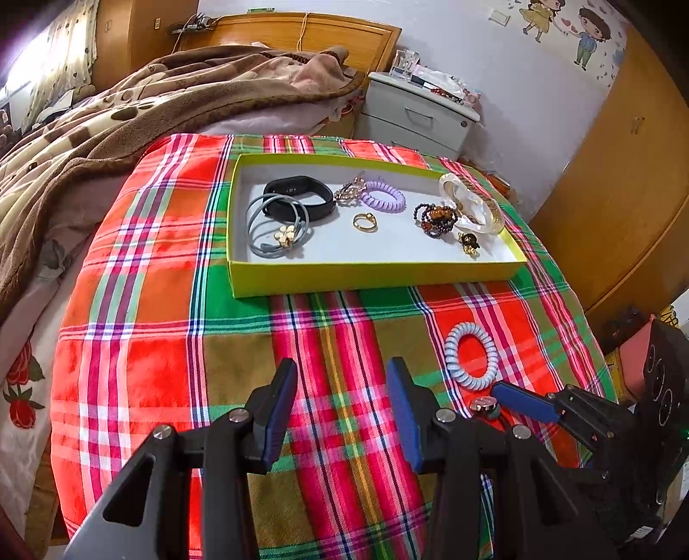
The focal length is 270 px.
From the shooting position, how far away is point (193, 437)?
6.9 centimetres

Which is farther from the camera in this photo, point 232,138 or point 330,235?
point 232,138

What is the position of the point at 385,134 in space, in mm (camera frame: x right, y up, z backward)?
(160, 577, -808)

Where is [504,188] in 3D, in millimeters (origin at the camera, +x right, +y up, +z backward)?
(764, 507, -994)

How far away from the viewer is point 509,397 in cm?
15.3

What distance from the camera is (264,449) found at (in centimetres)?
6.6

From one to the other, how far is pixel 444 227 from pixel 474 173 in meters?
0.284

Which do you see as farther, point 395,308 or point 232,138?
point 232,138

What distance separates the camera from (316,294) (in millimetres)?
183

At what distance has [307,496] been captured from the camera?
0.108 m

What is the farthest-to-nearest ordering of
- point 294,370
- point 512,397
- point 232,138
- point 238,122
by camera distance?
point 238,122 > point 232,138 > point 512,397 > point 294,370

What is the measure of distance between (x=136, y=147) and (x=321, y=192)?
1.150ft

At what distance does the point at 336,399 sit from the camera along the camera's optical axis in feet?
0.474

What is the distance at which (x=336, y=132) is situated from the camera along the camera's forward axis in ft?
2.528

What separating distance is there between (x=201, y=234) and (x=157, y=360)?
0.109 meters

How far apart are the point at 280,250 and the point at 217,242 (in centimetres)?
5.2

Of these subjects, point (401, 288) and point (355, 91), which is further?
point (355, 91)

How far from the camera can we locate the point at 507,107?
2.760 feet

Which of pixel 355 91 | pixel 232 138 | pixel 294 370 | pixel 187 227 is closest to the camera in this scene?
pixel 294 370

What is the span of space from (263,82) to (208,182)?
1.540 feet

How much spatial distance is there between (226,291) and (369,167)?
20.3cm

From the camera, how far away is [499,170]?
1.049 m

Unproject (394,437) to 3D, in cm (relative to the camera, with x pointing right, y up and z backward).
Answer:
(3.1, -8.2, -13.7)
